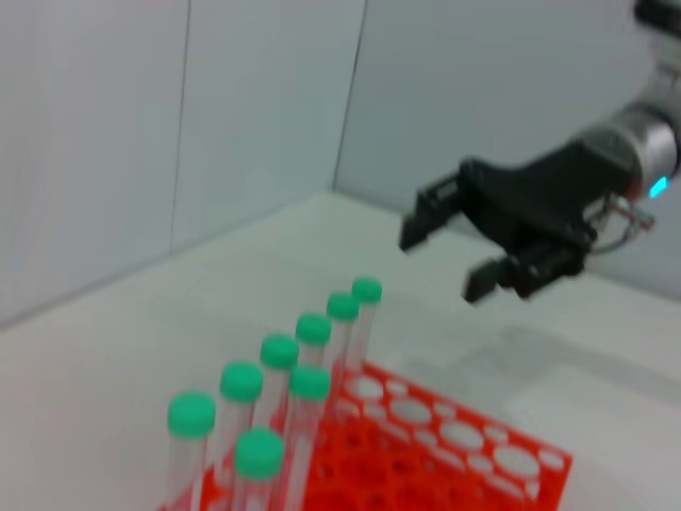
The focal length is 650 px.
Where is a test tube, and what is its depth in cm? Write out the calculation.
Location: (259, 455)
Endpoints: (235, 468), (280, 471)
Size in the image = sqrt((280 - 235)**2 + (471 - 468)**2) = 45 px
True size ~ 1.9 cm
Depth = focal length * true size / size in the image = 650 * 1.9 / 45 = 27.4 cm
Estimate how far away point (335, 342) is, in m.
0.420
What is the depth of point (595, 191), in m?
0.442
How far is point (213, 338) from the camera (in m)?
0.572
